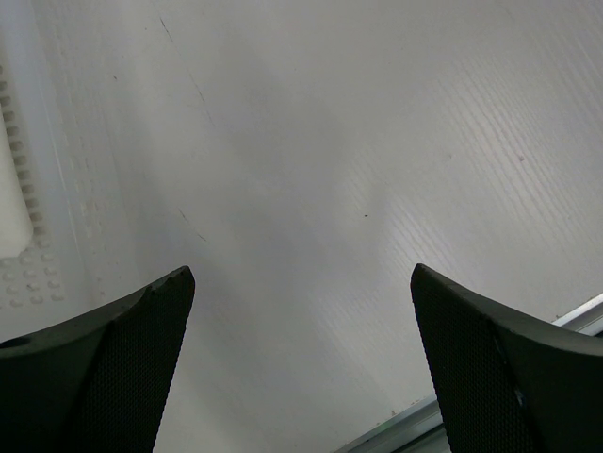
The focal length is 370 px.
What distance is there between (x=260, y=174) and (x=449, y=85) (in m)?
0.124

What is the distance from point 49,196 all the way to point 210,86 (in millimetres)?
128

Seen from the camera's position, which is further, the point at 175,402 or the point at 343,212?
the point at 175,402

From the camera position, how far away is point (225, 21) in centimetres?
21.6

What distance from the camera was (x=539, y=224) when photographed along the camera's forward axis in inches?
8.80

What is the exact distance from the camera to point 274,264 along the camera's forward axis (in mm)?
237

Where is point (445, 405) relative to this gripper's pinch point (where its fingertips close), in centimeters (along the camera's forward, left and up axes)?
(-3.5, -4.6, -3.7)

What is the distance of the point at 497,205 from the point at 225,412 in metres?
0.226

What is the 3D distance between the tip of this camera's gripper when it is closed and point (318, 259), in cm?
8.6

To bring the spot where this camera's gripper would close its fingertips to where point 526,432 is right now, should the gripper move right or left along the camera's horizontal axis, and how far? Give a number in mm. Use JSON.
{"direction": "right", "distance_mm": 47}

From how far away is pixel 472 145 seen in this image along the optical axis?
0.718 ft

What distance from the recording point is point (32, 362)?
6.2 centimetres

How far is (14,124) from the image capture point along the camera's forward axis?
0.760 feet

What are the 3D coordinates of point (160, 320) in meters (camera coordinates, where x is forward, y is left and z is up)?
(0.116, 0.045, -0.029)

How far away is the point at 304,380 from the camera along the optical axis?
0.248 metres

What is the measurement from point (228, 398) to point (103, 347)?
0.192 m

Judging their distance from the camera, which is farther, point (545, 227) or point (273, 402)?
point (273, 402)

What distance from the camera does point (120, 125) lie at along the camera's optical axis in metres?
0.229

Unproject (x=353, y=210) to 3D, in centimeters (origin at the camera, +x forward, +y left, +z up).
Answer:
(22.9, -3.0, 1.2)

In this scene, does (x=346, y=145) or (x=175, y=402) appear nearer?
(x=346, y=145)

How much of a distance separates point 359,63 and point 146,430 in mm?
206

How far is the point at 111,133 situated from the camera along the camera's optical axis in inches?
9.05

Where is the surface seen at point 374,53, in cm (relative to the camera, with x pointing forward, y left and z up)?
(21.4, -4.1, 10.3)

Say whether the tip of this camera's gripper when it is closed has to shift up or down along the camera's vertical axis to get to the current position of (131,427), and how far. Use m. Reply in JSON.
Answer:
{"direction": "down", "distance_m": 0.034}

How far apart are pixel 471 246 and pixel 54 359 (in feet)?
0.722
